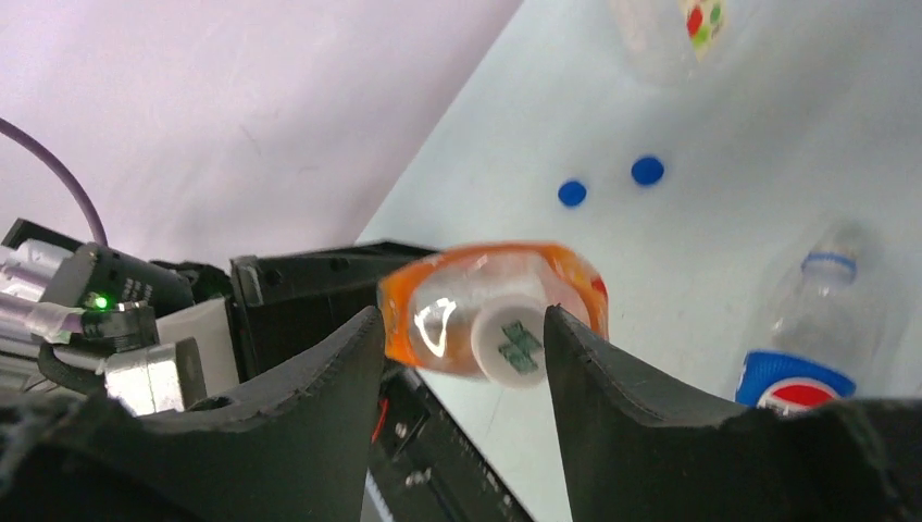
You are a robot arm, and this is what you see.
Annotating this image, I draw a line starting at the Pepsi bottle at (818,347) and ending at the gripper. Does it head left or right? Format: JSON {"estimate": "left"}
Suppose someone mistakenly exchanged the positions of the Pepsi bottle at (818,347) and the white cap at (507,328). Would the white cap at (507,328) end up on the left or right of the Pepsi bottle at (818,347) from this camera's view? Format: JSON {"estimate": "right"}
